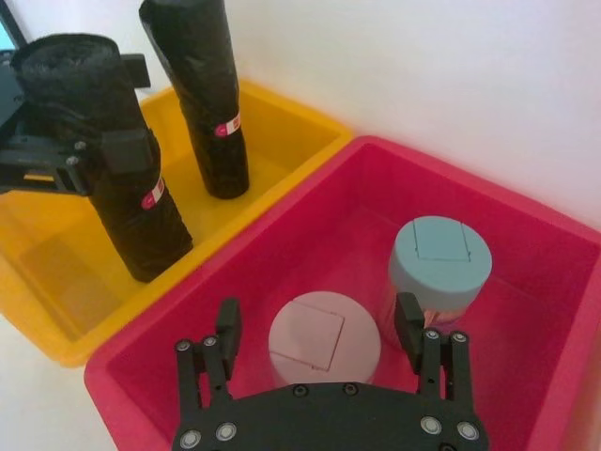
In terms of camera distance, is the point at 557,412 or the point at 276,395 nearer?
the point at 276,395

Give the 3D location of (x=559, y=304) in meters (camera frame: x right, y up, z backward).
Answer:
(0.157, -0.049, -0.224)

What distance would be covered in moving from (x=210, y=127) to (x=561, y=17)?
22.1 centimetres

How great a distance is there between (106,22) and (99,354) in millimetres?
428

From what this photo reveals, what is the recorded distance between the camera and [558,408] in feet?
0.493

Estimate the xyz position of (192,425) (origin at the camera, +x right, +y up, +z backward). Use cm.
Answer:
(-3.1, -5.6, -10.3)

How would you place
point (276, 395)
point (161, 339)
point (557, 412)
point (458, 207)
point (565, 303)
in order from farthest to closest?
point (458, 207), point (565, 303), point (161, 339), point (557, 412), point (276, 395)

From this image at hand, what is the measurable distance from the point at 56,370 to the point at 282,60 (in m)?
0.283

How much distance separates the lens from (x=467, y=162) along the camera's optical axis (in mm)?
260

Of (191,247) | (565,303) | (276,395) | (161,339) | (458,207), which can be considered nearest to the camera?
(276,395)

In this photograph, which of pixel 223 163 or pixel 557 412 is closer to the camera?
pixel 557 412

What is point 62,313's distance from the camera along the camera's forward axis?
0.252 meters

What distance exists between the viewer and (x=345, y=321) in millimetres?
164

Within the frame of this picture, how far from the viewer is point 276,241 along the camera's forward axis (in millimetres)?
236

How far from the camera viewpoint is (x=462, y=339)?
142 mm

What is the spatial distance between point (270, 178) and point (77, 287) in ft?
0.587

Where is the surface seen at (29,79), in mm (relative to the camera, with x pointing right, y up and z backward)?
(-114, 61, -153)

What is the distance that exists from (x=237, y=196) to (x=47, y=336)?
0.608 ft

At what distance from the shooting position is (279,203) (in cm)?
23.6

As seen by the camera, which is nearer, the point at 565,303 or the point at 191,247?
the point at 565,303

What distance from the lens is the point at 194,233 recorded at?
0.996 feet

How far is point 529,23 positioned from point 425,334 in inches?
6.79

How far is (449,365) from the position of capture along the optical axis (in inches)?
5.34
